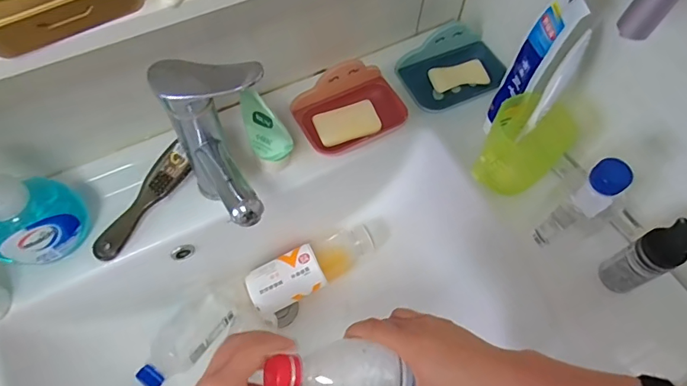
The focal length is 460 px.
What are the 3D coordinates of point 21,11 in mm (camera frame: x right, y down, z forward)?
(-184, -104, 261)

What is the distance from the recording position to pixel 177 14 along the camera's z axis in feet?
0.982

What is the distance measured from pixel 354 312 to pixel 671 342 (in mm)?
393

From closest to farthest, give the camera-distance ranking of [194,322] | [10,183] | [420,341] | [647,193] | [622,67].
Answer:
[420,341] → [10,183] → [622,67] → [647,193] → [194,322]

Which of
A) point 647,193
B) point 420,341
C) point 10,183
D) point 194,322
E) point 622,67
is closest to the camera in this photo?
point 420,341

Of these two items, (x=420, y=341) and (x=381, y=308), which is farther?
(x=381, y=308)

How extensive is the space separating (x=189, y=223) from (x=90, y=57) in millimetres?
236

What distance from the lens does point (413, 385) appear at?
14.99 inches

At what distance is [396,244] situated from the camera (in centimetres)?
66.3

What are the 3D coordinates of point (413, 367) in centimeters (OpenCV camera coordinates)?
(5.8, 14.6, 38.1)

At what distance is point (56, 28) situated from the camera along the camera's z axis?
0.889 feet

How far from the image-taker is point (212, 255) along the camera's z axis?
0.644 meters

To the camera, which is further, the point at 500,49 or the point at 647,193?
the point at 500,49

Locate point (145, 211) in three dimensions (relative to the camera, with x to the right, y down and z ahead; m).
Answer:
(-0.222, 0.021, 0.511)

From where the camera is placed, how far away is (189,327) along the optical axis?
60.9 cm

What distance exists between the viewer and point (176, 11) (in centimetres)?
29.8

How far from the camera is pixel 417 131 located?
603 mm

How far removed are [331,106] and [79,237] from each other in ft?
1.065

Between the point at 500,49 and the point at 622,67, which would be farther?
the point at 500,49

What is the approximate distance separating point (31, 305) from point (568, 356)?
0.573 m

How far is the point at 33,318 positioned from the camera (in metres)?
0.487

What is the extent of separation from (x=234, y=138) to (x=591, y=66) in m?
0.416

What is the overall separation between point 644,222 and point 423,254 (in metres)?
0.267
